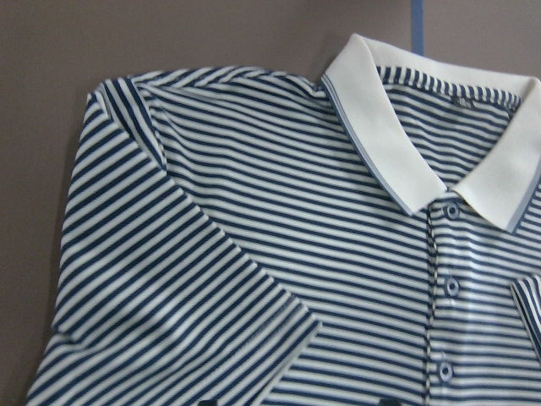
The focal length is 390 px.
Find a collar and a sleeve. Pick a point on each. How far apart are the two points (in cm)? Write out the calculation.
Collar: at (499, 188), depth ≈ 26.2 cm
Sleeve: at (170, 317), depth ≈ 19.3 cm
Gap in the image plane ≈ 21.2 cm
Depth gap = 26.2 − 19.3 = 6.9 cm
Straight-line distance = √(gap in the image plane² + depth gap²) = √(21.2² + 6.9²) = 22.3 cm
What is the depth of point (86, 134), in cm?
20.0
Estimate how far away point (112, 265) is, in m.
0.192
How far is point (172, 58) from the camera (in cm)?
23.1
